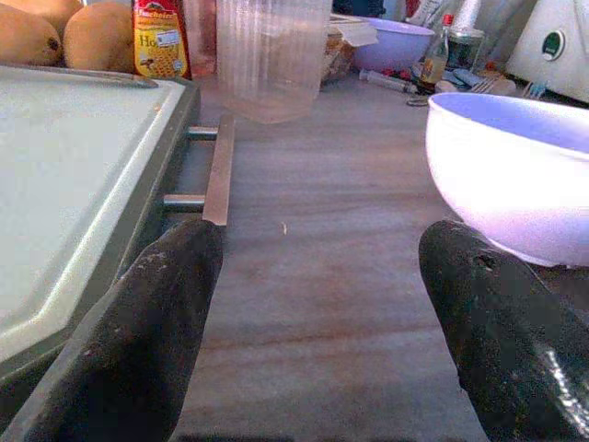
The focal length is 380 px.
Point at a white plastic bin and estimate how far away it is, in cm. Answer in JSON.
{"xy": [271, 40], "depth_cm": 28.2}
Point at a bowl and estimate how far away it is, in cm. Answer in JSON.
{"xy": [508, 158], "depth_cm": 15.3}
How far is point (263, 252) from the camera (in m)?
0.174
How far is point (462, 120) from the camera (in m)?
0.166
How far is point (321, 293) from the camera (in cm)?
15.6
